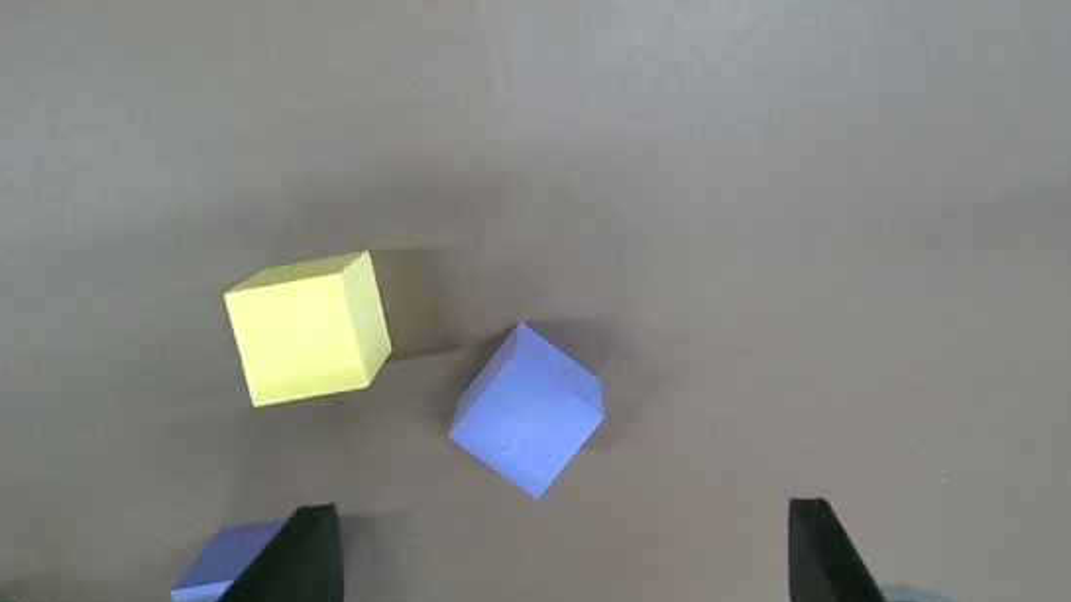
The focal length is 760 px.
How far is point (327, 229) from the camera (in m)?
0.438
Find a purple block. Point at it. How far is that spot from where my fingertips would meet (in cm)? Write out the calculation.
Where the fingertips would meet: pixel (565, 514), depth ~ 16.4 cm
Purple block: pixel (529, 410), depth ~ 40.3 cm
Forward = object depth - fingertip depth = 40.3 - 16.4 = 23.9 cm
Right of the fingertips ~ -3.5 cm
Down from the fingertips ~ 3.2 cm
Straight-line distance = sqrt(forward**2 + right**2 + down**2) = sqrt(23.9**2 + (-3.5)**2 + 3.2**2) = 24.4 cm
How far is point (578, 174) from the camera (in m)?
0.443
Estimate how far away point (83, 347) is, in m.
0.439
